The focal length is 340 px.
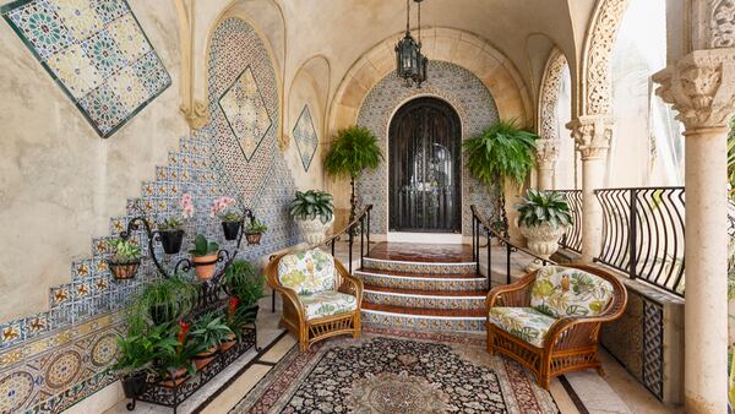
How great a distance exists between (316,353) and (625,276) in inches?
125

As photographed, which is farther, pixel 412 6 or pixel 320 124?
pixel 320 124

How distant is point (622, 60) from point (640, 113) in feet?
3.84

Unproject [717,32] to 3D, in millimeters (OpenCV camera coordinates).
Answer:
(2179, -1088, 2133)

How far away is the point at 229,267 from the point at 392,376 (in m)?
1.87

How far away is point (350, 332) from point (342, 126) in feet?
14.7

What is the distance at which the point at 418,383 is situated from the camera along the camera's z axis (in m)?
2.76

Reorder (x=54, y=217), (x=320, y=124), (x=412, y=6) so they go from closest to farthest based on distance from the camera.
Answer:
(x=54, y=217) → (x=412, y=6) → (x=320, y=124)

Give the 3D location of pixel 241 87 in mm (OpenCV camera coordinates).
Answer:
(-1522, -1448, 4148)

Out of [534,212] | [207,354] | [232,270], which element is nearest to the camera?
[207,354]

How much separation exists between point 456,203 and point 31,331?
20.5 feet

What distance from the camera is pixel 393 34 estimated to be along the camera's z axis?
6492 millimetres

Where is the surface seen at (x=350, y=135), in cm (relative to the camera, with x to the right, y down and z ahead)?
(-32, -137, 655)

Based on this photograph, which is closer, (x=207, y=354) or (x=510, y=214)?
(x=207, y=354)

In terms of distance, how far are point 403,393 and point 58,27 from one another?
347 centimetres

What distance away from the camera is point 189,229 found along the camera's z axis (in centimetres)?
336

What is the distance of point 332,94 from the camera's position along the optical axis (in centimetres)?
670

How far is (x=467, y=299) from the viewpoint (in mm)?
4090

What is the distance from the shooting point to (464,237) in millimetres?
6719

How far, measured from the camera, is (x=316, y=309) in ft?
11.3

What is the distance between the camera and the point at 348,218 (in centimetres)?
698

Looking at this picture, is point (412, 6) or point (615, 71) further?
point (615, 71)

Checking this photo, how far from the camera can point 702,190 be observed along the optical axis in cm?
226
